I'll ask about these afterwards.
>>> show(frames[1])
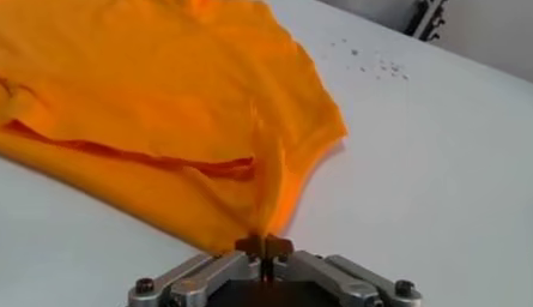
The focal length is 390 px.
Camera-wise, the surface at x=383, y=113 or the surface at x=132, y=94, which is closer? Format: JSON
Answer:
{"result": "surface at x=132, y=94"}
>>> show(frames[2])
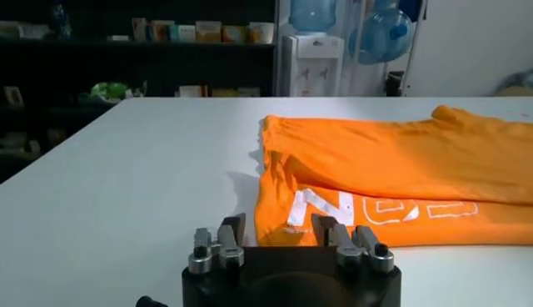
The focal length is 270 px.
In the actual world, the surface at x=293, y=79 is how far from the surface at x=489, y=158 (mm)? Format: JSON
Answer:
{"result_mm": 1258}
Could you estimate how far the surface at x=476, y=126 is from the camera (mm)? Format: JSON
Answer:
{"result_mm": 471}
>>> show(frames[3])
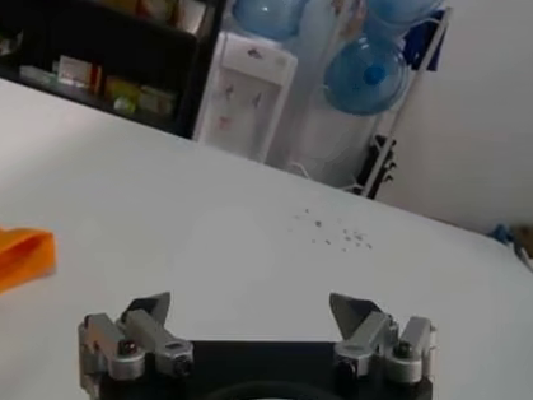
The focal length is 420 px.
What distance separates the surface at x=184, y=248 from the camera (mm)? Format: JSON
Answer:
{"result_mm": 406}
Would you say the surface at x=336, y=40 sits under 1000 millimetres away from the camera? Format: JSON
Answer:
{"result": false}
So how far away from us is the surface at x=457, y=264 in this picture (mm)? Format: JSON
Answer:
{"result_mm": 588}
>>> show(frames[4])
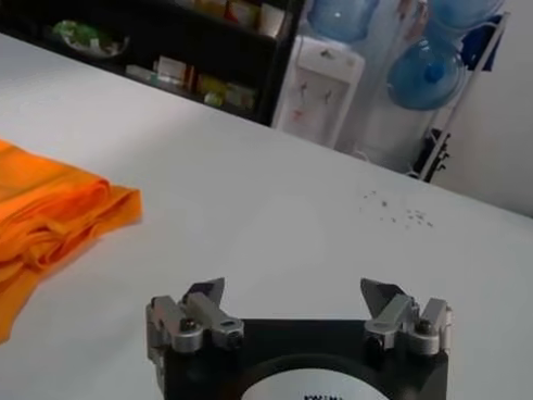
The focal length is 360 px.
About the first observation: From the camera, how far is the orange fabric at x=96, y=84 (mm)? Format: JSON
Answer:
{"result_mm": 291}
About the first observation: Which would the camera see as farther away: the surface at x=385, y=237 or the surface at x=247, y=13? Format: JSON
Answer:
{"result": "surface at x=247, y=13"}
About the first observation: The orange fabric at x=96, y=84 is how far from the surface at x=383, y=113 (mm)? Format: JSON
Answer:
{"result_mm": 278}
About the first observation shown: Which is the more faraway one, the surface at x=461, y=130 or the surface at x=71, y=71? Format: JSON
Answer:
{"result": "surface at x=461, y=130"}
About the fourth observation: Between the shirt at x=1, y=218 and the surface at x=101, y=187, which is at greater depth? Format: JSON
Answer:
{"result": "surface at x=101, y=187"}
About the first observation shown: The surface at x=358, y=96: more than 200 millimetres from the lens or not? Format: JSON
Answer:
{"result": true}
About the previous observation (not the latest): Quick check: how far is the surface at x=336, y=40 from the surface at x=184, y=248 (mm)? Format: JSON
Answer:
{"result_mm": 1328}
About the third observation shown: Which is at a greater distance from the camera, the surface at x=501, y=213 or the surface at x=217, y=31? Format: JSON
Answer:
{"result": "surface at x=501, y=213"}
